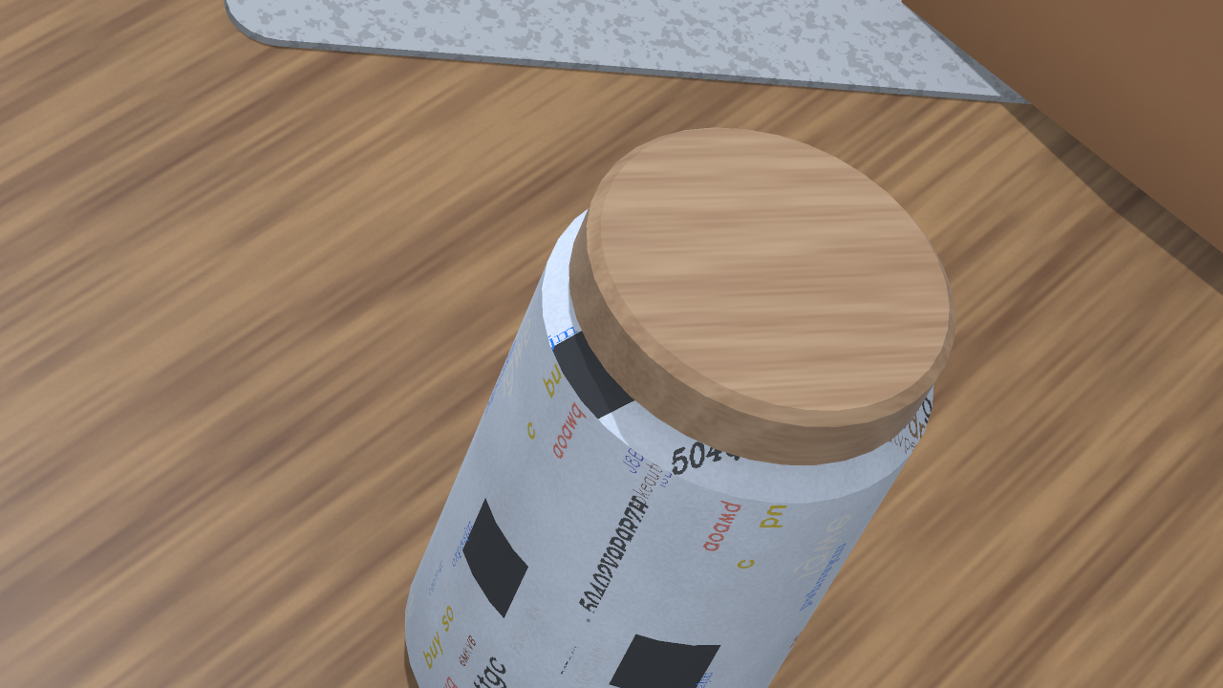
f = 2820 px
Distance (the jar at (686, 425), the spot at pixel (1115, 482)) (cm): 22.0
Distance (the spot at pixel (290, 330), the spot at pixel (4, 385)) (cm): 6.7
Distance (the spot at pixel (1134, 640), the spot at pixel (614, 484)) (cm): 19.4
